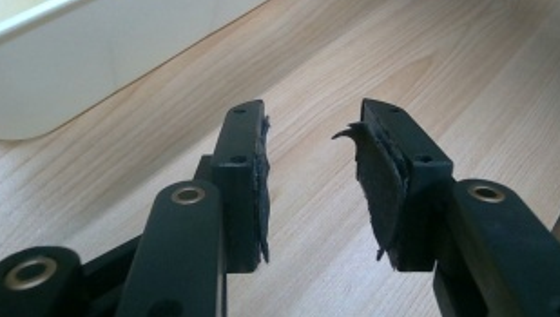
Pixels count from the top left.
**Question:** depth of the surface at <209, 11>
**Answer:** 18.4 cm

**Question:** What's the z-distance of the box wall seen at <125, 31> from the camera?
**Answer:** 14.8 cm

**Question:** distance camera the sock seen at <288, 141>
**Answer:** can't see any sock

